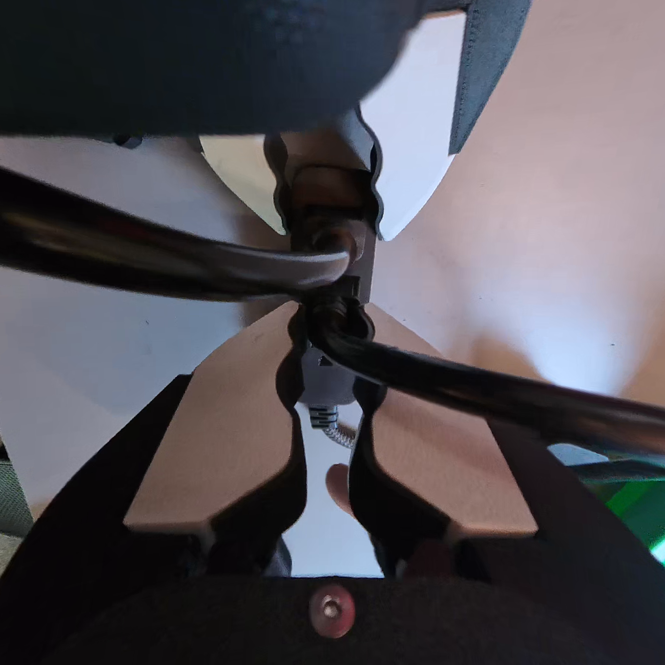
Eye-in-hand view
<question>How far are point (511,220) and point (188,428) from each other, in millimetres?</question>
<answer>180</answer>
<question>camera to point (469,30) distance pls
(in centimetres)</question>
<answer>9.1</answer>
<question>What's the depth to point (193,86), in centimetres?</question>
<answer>3.2</answer>
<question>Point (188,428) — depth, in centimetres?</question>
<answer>8.1</answer>
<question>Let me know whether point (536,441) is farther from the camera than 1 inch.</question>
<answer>Yes</answer>
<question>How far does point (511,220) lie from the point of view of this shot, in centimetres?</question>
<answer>19.4</answer>
